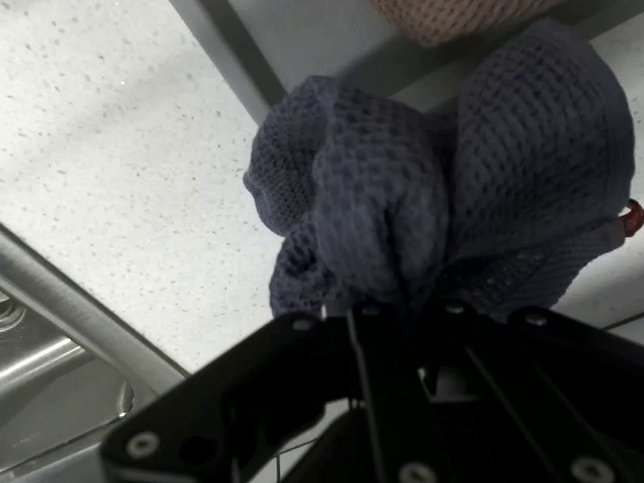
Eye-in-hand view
The depth of the cloth @ (382, 188) is 129 millimetres.
The range from the camera to the spot at (346, 166) is 133 millimetres.
The spot at (597, 104) appears at a camera distance of 139 millimetres.
The scene depth at the spot at (73, 369) is 534 millimetres.
Behind the spot at (430, 243), at a greater camera distance, sits the spot at (13, 100), by 119 millimetres.
The spot at (415, 99) appears at a camera distance of 272 millimetres.
